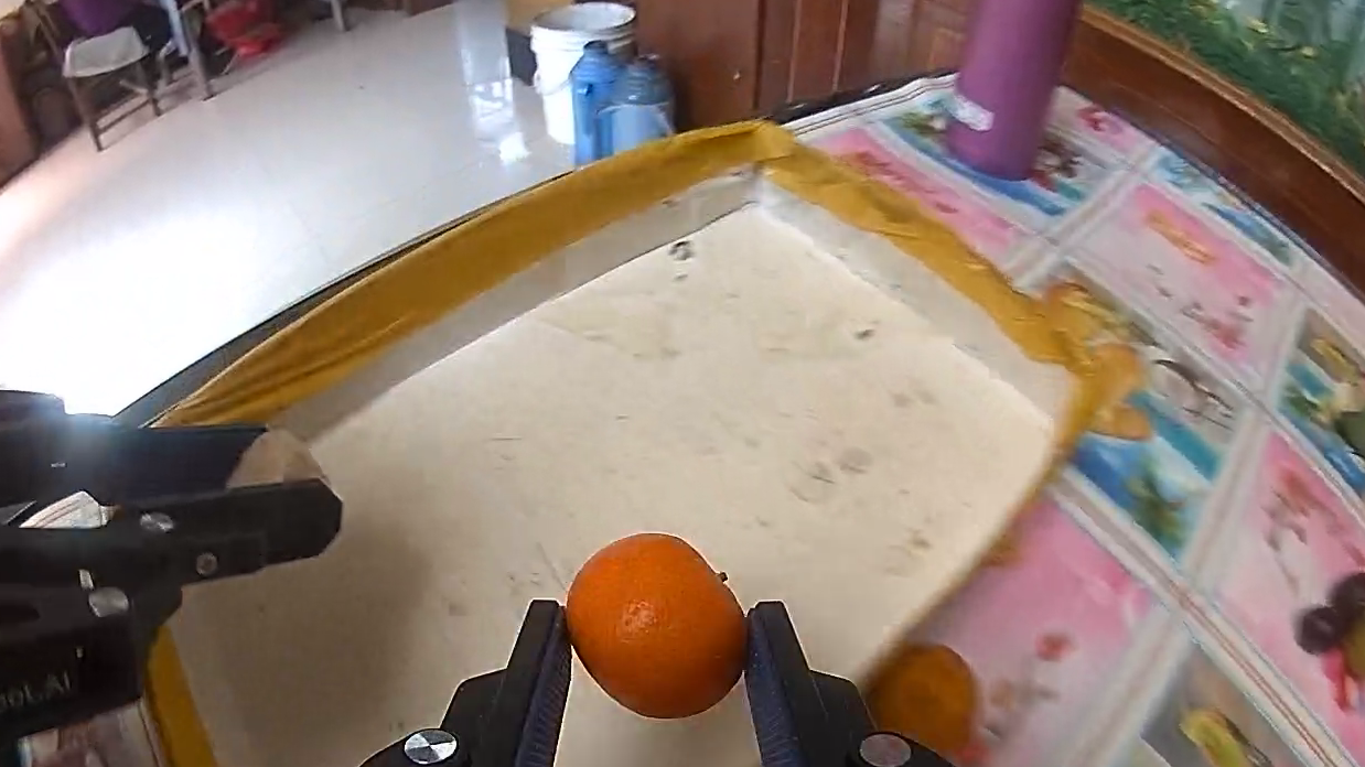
If this photo were mirrored left to right, would the purple flask end up on the left half?
yes
Suppose the purple flask is dragged straight away from the orange at (656, 626). Which way does it move in the camera's view, left or right?
right
After exchanging the positions of the orange at (656, 626) and the purple flask, would the camera see the purple flask as the nearer of the two?
yes
If the camera fired its flash, would the purple flask catch less of that light than the orange at (656, 626)?
yes
